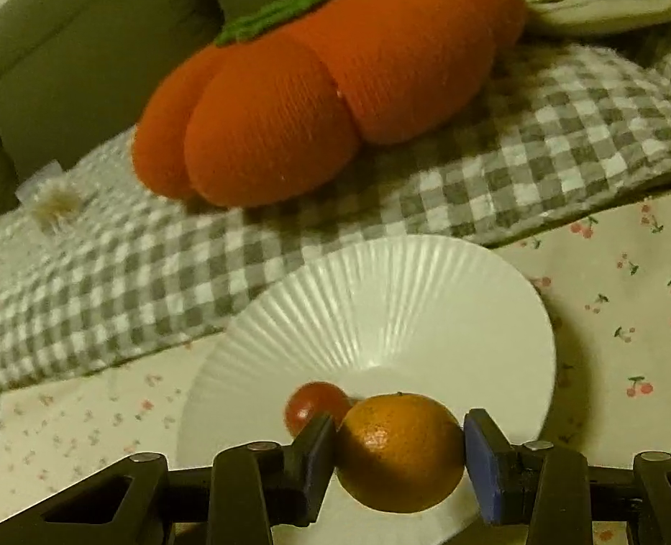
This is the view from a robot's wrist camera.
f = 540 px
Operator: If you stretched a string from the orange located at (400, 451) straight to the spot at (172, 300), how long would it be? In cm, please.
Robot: 33.2 cm
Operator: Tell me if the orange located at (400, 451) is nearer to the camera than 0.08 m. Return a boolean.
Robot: false
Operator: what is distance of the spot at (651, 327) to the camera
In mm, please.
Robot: 245 mm
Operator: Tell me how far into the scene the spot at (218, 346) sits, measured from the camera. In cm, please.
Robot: 33.5 cm
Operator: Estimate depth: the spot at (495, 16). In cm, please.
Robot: 35.0 cm
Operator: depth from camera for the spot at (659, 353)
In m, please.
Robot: 0.232 m
